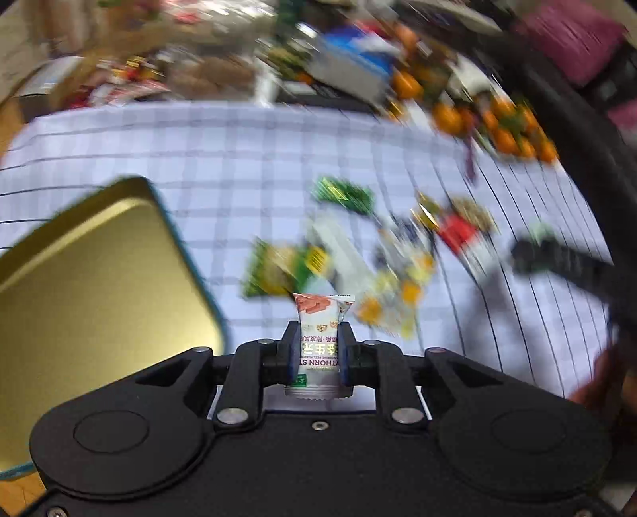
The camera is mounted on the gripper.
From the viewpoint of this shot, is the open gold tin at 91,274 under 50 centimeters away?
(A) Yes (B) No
(A) Yes
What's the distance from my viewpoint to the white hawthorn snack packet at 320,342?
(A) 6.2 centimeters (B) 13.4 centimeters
(B) 13.4 centimeters
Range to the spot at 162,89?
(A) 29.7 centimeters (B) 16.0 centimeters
(A) 29.7 centimeters
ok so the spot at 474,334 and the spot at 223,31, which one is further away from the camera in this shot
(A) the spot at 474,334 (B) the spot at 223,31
(B) the spot at 223,31
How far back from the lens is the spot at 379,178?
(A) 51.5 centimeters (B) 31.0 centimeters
(B) 31.0 centimeters
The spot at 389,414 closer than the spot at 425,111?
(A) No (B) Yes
(B) Yes
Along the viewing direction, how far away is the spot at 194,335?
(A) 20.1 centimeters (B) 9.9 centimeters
(A) 20.1 centimeters
